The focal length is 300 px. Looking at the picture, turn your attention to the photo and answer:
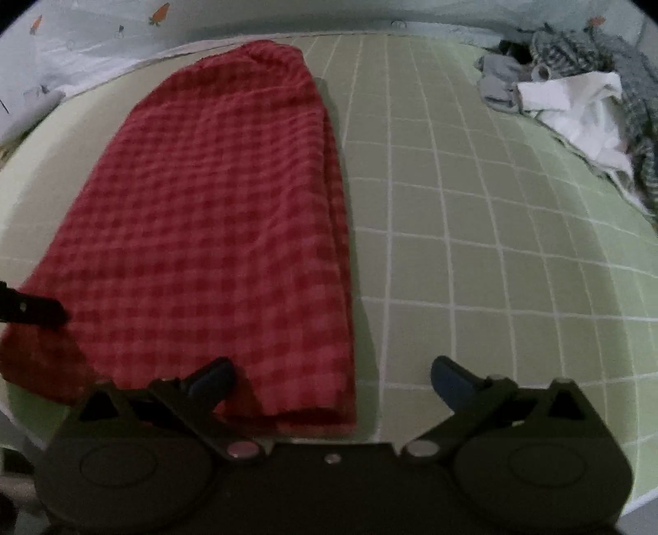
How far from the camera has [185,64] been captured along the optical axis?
0.385m

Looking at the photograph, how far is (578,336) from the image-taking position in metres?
0.161

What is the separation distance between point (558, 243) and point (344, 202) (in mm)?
172

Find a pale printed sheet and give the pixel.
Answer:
(82, 45)

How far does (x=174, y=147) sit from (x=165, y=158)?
0.016m

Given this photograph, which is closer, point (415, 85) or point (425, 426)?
point (425, 426)

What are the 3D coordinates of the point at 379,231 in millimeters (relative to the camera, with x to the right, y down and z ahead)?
(29, -35, 200)

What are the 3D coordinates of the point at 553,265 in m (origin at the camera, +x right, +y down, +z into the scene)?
(0.162, -0.014, 0.186)

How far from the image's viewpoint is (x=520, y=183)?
0.730 feet

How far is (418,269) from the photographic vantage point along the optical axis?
0.612ft

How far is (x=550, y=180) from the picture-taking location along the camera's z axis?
0.227 m

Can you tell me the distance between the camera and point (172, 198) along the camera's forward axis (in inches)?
7.71

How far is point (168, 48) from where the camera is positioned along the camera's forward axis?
1.406 ft

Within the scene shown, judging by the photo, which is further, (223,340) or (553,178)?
(553,178)

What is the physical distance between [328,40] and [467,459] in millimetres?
544

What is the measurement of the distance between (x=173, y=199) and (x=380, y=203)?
0.152m

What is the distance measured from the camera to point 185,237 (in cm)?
18.0

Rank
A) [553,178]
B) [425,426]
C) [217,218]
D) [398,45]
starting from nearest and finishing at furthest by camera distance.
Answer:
[425,426], [217,218], [553,178], [398,45]
